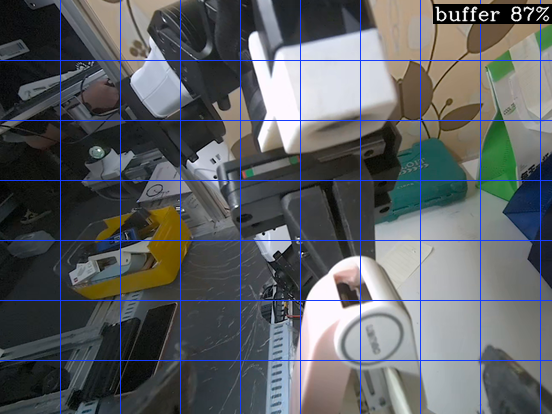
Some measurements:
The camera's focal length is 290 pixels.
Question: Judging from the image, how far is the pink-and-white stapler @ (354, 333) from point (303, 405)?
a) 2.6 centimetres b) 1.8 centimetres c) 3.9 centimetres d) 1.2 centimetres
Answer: c)

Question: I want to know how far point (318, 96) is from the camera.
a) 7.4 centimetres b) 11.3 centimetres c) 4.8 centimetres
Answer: a)

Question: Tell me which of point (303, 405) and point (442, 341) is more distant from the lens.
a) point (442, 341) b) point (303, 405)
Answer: a)

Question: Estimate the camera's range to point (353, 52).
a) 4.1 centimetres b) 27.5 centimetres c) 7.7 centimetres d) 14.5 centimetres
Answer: c)

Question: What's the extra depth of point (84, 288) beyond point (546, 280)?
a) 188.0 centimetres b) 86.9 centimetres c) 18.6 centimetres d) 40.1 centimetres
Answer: d)

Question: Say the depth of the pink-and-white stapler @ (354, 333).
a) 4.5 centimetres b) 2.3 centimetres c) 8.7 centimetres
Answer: c)

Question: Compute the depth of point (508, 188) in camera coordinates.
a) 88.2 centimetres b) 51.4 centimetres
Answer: b)

